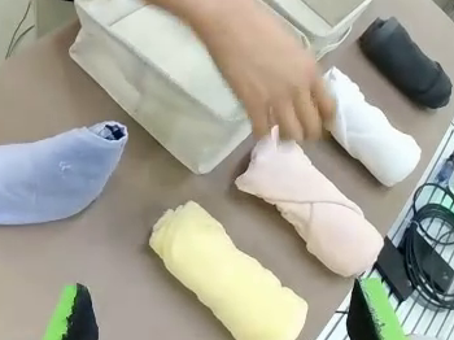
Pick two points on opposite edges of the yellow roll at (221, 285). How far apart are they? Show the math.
Real span ≈ 7.8 cm
Edges: (204, 303), (250, 257)
Apparent span = √((250 − 204)² + (303 − 257)²) = 65 px
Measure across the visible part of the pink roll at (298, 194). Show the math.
Real span ≈ 22.7 cm
Edges: (251, 152), (374, 262)
Apparent span = √((374 − 251)² + (262 − 152)²) = 165 px
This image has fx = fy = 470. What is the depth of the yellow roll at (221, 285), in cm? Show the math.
Distance = focal length × real span / apparent span = 470 × 7.8 / 65 = 56.4 cm
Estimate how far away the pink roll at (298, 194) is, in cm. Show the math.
Distance = focal length × real span / apparent span = 470 × 22.7 / 165 = 64.7 cm
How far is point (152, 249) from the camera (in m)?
0.592
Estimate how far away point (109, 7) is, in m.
0.682
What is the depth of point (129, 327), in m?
0.543
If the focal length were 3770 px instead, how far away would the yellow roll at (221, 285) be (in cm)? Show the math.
Distance = focal length × real span / apparent span = 3770 × 7.8 / 65 = 452.4 cm
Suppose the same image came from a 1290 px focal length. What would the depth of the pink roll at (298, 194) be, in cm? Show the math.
Distance = focal length × real span / apparent span = 1290 × 22.7 / 165 = 177.5 cm
